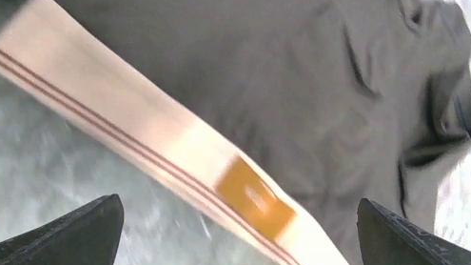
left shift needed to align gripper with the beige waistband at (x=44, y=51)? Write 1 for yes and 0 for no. 1
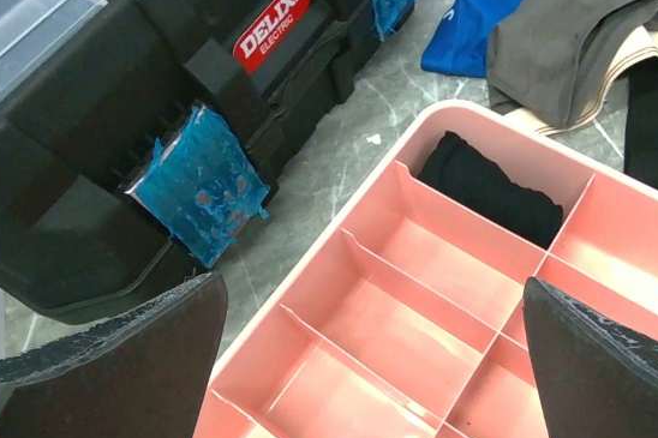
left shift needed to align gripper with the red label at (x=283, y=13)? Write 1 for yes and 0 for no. 1
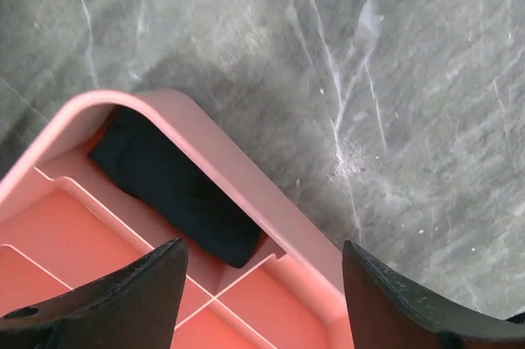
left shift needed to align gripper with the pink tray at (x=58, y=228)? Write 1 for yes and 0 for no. 1
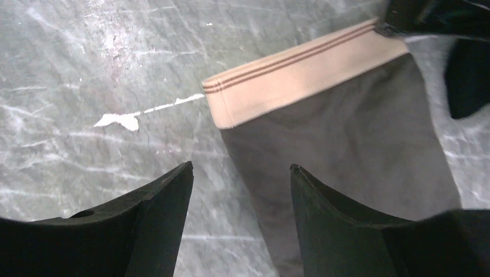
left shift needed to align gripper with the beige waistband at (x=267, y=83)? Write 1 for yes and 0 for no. 0
